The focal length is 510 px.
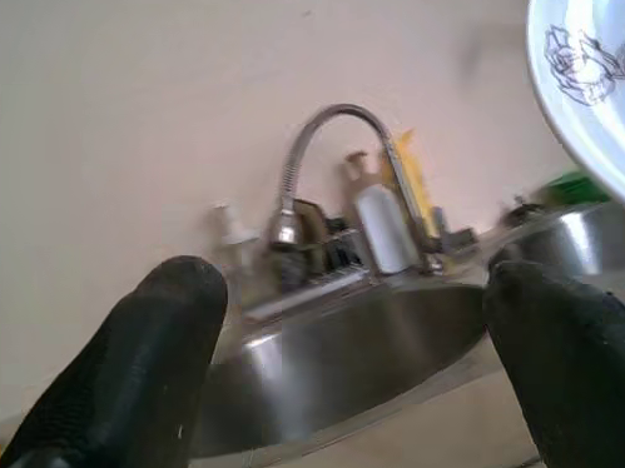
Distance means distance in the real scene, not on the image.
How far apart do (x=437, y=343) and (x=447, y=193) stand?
289 millimetres

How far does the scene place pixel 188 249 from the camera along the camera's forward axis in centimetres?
76.1

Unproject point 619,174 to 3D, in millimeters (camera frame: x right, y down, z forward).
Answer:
(104, -20, 168)

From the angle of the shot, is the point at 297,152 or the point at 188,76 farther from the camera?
the point at 188,76

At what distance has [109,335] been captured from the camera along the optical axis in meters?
0.07

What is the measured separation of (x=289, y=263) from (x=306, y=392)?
6.84 inches

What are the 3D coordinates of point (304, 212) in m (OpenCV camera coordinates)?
(-0.010, -0.030, 0.701)

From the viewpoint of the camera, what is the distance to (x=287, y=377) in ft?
2.17

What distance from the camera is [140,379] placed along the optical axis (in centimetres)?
6.4

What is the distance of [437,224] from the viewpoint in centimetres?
65.5

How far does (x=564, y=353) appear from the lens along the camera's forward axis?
0.245 feet

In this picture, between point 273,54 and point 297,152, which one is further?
point 273,54

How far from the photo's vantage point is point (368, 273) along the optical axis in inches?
28.78

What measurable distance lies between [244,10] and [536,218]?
1.862 feet

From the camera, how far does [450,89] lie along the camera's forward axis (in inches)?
32.51

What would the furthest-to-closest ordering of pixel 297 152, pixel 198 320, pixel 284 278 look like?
pixel 284 278, pixel 297 152, pixel 198 320

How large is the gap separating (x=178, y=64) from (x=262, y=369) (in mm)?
492

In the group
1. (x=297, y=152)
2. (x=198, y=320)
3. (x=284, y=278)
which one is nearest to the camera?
(x=198, y=320)

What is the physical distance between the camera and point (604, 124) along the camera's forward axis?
0.581 feet

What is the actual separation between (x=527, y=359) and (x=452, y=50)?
0.84m

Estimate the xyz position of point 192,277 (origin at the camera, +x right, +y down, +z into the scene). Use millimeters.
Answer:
(-21, 8, 91)

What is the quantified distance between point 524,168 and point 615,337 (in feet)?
2.72

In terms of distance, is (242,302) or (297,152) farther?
(242,302)
